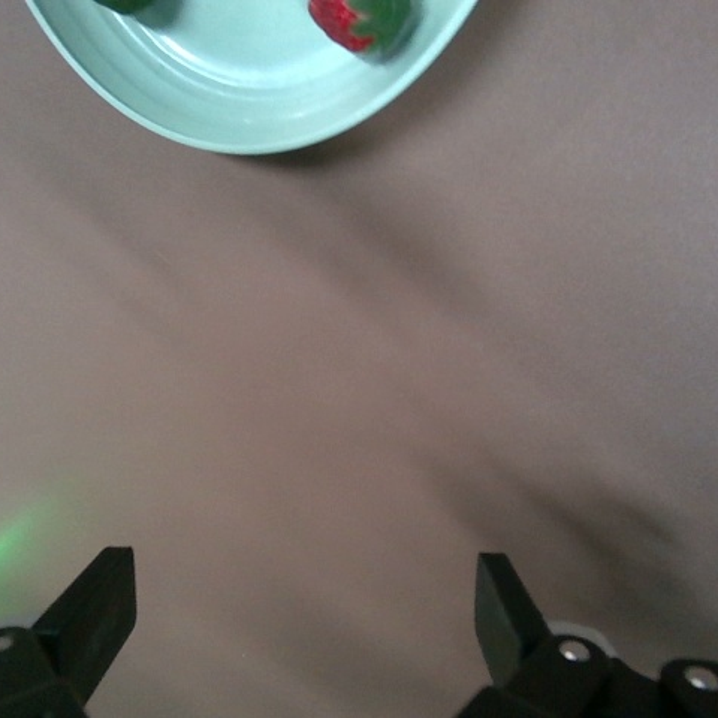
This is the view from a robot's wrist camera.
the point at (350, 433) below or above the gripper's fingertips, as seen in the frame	above
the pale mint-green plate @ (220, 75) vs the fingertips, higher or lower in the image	higher
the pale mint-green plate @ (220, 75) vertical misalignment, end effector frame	up by 17.0 centimeters
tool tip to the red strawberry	17.2 centimeters
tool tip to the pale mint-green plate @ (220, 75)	19.0 centimeters
